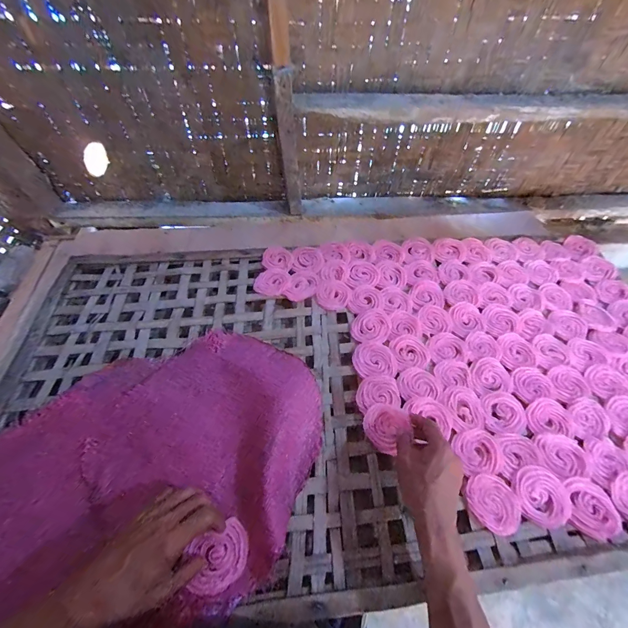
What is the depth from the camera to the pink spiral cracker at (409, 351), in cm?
54.0
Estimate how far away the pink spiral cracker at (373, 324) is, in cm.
56.5
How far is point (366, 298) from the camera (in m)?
0.601
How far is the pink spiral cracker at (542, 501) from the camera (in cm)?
43.1
